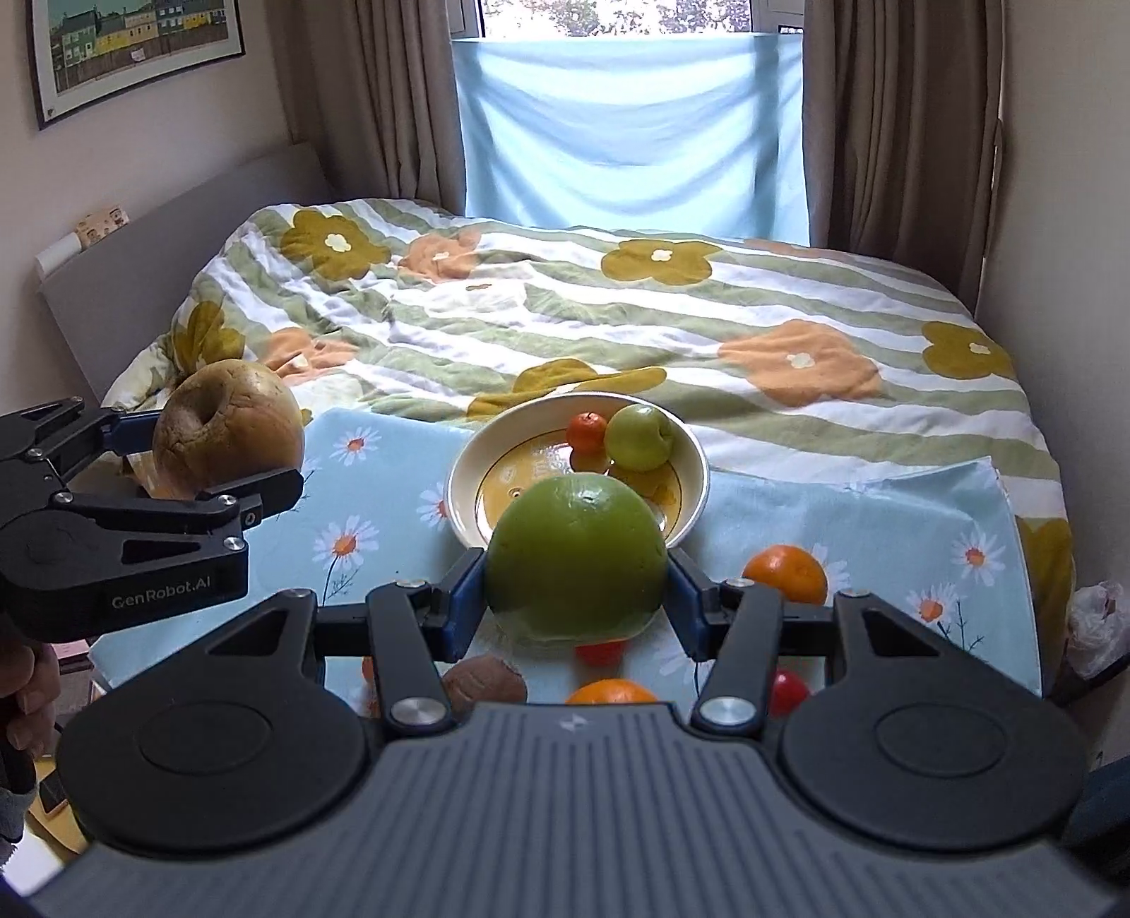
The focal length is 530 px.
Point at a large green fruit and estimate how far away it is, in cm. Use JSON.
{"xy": [578, 553], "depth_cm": 11.4}
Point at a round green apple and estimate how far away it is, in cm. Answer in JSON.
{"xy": [641, 435], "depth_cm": 40.1}
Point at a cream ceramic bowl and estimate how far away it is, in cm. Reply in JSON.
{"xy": [543, 416], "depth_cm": 46.7}
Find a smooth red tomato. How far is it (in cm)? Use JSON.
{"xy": [586, 428], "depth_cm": 43.6}
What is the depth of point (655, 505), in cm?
39.7
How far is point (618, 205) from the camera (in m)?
1.566
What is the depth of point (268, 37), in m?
1.186
